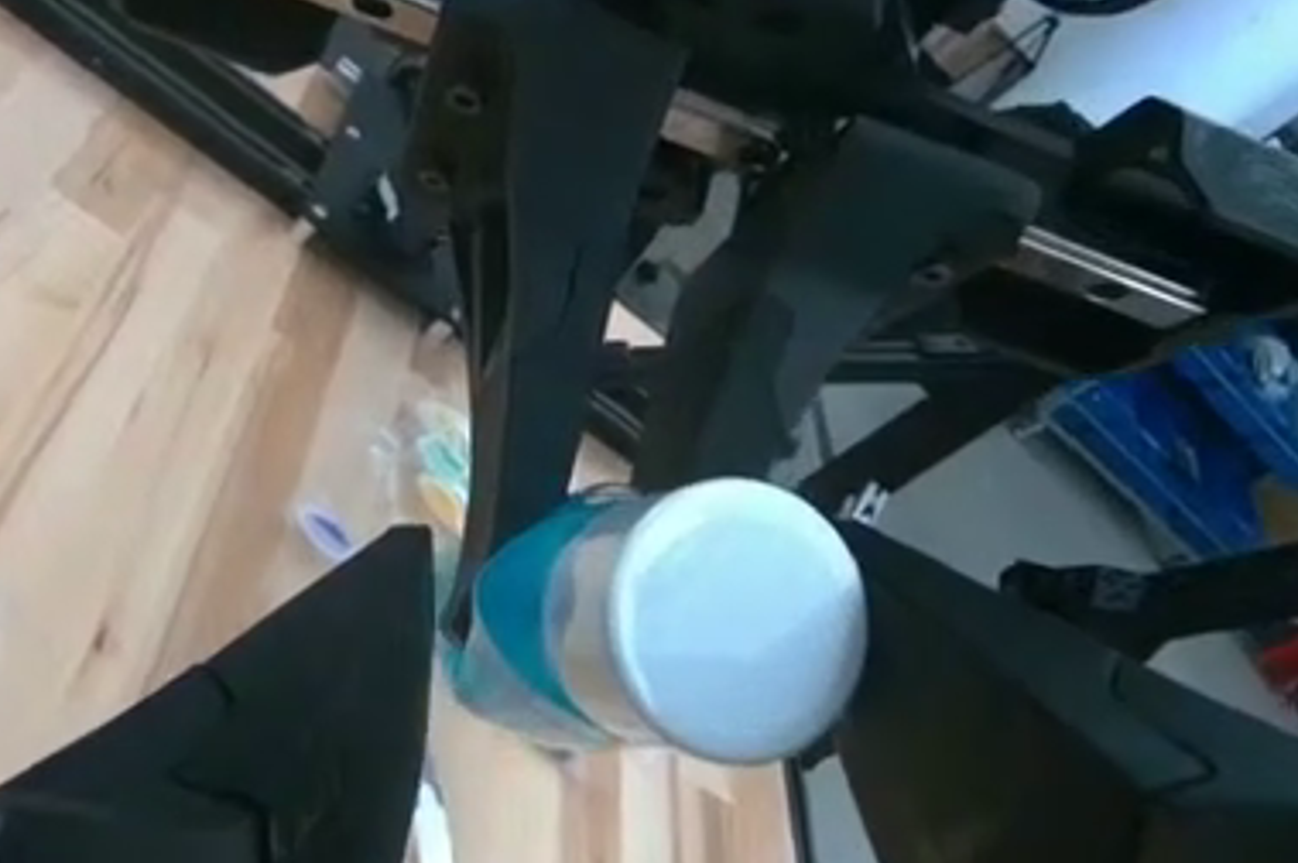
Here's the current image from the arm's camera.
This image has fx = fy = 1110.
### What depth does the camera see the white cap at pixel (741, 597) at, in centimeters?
8.9 cm

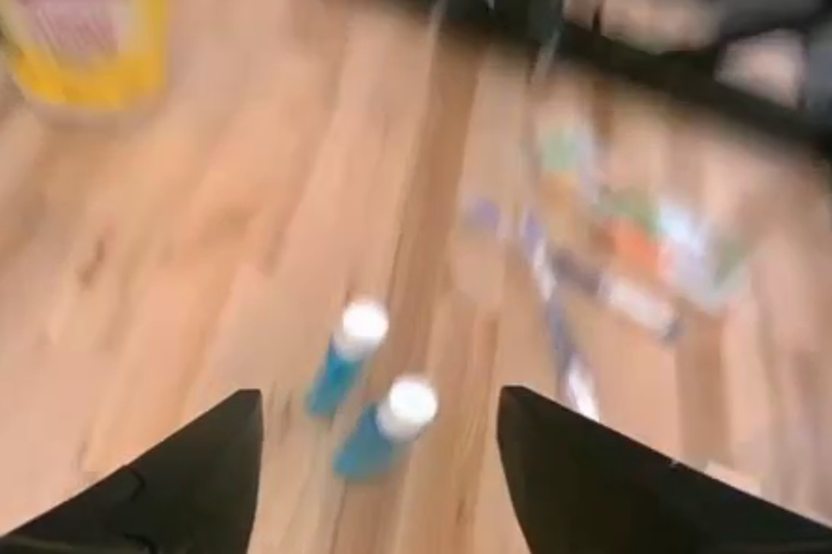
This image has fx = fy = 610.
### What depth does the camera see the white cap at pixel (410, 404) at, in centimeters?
26.7 cm

